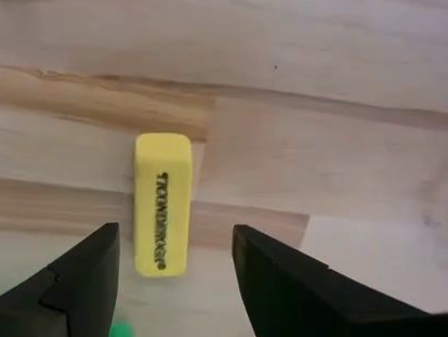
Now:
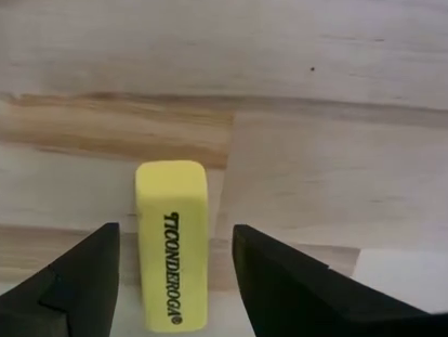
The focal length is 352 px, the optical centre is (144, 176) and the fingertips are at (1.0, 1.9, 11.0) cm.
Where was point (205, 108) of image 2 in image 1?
[193, 93]
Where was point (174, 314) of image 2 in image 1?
[160, 261]
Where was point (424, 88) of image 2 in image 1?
[359, 88]
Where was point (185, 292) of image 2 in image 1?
[170, 241]
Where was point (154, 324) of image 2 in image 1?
[143, 268]
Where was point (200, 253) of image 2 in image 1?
[184, 211]
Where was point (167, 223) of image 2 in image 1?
[159, 181]
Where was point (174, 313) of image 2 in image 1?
[160, 260]
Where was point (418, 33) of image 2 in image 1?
[354, 46]
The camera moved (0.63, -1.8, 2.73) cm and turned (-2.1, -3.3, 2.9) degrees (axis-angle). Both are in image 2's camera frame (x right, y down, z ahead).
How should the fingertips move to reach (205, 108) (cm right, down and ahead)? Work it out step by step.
In image 1: (193, 93)
Lens distortion: small
Without the rotation = (193, 93) rotated by (2.1, 3.3, -2.9) degrees = (210, 75)
Parallax in y = 75 - 108 = -33 px
Pixels from centre = 75 - 176 = -101 px
Depth = (focal length * move down - pixels from centre * move ahead) / parallax = (352 * (-1.8) - (-101) * 2.73) / (-33) = (-633.6 - (-275.73)) / (-33) = -357.87 / (-33) = 10.8 cm
Right of the camera = (x - centre x) * depth / focal length = (205 - 144) * 10.8 / 352 = 1.9 cm
Down from the camera = (y - centre y) * depth / focal length = (108 - 176) * 10.8 / 352 = -2.1 cm
Offset = (right, down, depth) - fingertips = (1.9, -2.1, 10.8) - (1.0, 1.9, 11.0) = (0.9, -4.0, -0.2) cm
Between the fingers? no
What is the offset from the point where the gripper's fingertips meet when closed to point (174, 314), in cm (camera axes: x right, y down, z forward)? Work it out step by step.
In image 1: (160, 261)
Lens distortion: small
Without the rotation = (160, 261) rotated by (2.1, 3.3, -2.9) degrees = (184, 246)
Parallax in y = 246 - 314 = -68 px
Pixels from centre = 246 - 176 = 70 px
Depth = (focal length * move down - pixels from centre * move ahead) / parallax = (352 * (-1.8) - 70 * 2.73) / (-68) = (-633.6 - 191.1) / (-68) = -824.7 / (-68) = 12.1 cm
Right of the camera = (x - centre x) * depth / focal length = (174 - 144) * 12.1 / 352 = 1.0 cm
Down from the camera = (y - centre y) * depth / focal length = (314 - 176) * 12.1 / 352 = 4.7 cm
Offset = (right, down, depth) - fingertips = (1.0, 4.7, 12.1) - (1.0, 1.9, 11.0) = (0.0, 2.8, 1.1) cm
Between the fingers? no
